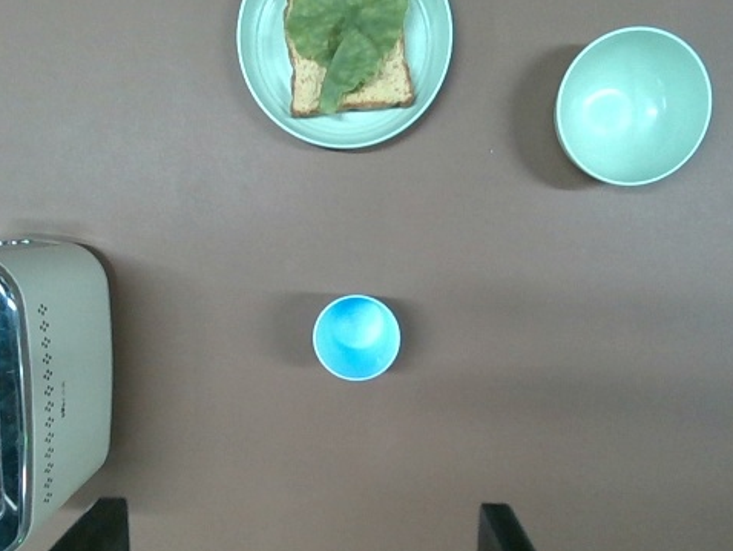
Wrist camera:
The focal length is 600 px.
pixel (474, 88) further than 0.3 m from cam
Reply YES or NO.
YES.
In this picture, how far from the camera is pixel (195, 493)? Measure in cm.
62.2 cm.
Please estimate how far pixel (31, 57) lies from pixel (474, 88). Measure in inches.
17.0 in.
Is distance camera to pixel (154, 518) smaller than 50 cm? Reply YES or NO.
NO.
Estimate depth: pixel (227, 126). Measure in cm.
58.7 cm.
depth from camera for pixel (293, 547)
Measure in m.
0.629 m.
